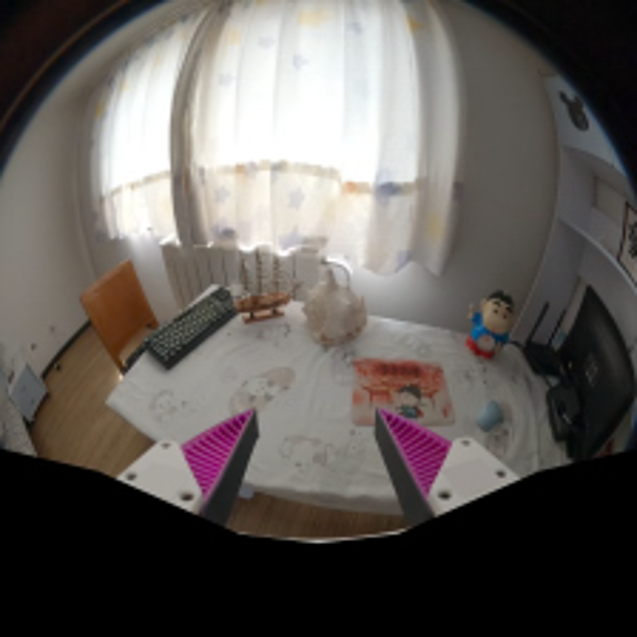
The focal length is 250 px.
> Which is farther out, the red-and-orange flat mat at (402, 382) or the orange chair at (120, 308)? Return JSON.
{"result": "orange chair"}
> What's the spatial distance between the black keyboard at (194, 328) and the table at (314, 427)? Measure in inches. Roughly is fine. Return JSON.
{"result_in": 17}
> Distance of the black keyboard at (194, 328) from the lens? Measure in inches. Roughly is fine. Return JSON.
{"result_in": 26}
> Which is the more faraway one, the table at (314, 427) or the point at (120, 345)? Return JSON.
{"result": "point at (120, 345)"}
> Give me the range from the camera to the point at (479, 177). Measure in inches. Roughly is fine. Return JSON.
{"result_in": 25}
